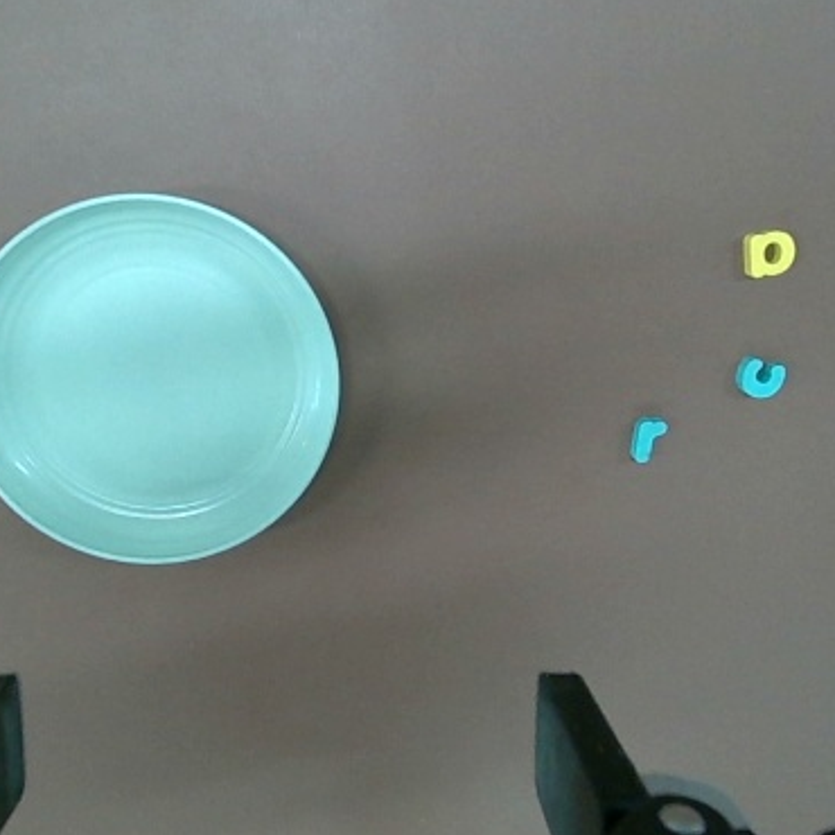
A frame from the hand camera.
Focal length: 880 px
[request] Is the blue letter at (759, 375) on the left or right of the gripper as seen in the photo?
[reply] right
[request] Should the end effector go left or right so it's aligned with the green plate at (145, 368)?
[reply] left
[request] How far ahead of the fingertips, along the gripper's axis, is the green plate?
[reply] 12.1 in
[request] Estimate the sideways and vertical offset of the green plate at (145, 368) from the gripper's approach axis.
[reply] 3.6 in left / 1.2 in up
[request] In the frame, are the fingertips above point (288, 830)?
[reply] yes
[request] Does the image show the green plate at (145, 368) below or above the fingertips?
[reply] above
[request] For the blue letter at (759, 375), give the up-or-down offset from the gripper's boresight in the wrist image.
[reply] 1.0 in up
